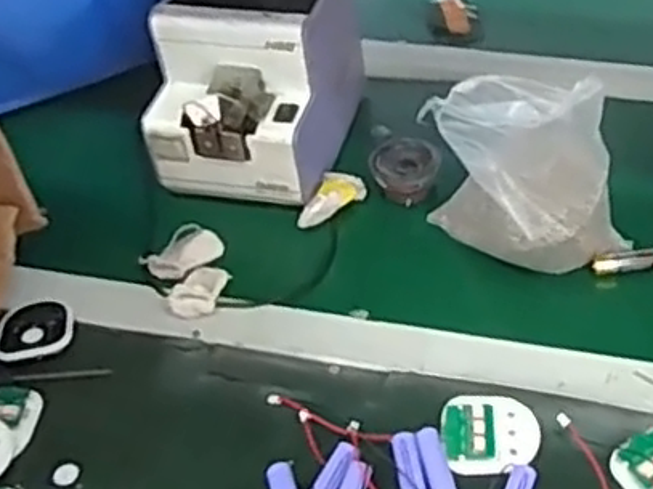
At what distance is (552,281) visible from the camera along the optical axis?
2.171 feet

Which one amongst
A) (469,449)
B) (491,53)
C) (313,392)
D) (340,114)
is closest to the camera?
(469,449)

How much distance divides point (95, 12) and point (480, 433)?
517 millimetres

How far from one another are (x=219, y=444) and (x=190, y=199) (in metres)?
0.238

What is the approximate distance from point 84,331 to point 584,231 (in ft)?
1.127

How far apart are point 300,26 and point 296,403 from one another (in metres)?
0.267

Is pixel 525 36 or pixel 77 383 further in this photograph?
pixel 525 36

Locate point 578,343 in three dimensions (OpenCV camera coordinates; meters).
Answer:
(0.171, 0.068, 0.620)

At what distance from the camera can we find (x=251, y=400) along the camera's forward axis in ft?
1.962

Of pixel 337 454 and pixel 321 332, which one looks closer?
pixel 337 454

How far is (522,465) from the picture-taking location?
1.742 feet

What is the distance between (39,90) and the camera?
0.854 meters

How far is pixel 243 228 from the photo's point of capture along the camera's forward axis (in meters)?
0.722

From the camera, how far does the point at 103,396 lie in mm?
616

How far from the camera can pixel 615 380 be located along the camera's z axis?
0.572m

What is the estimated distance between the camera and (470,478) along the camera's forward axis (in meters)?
0.533

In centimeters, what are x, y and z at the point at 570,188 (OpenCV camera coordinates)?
(15.7, -3.6, 59.1)

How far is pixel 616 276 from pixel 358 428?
0.226 metres

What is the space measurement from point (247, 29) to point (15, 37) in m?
0.246

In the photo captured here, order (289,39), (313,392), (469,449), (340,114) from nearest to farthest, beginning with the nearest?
(469,449) → (313,392) → (289,39) → (340,114)

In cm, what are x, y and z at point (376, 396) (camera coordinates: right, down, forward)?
(3.2, 9.6, 58.9)

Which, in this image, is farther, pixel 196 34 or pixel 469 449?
pixel 196 34

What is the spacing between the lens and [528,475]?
1.720 feet
